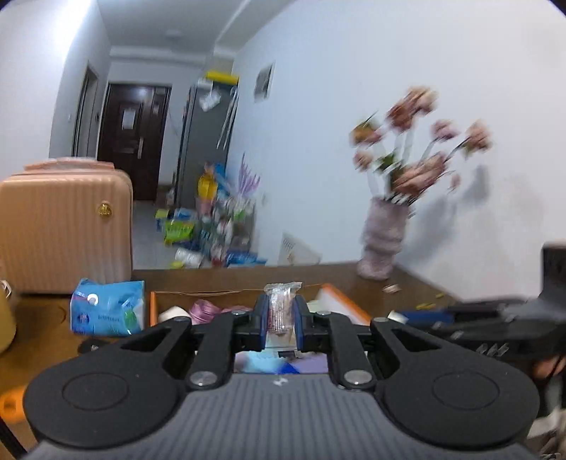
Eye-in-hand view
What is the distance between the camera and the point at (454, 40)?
The camera sees the point at (454, 40) at a depth of 607 mm.
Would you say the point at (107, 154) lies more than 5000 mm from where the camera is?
no
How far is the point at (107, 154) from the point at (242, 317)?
From the point at (107, 154) to the point at (242, 317) it is 4788 mm.
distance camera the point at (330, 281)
In camera coordinates, the point at (330, 281) has a depth of 705 mm.
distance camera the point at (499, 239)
The range from the camera to the point at (499, 239) is 583 mm.
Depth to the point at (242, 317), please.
The point at (242, 317) is at a depth of 103 mm.
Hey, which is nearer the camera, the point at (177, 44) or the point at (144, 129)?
Of the point at (177, 44) and the point at (144, 129), the lower depth value goes to the point at (177, 44).
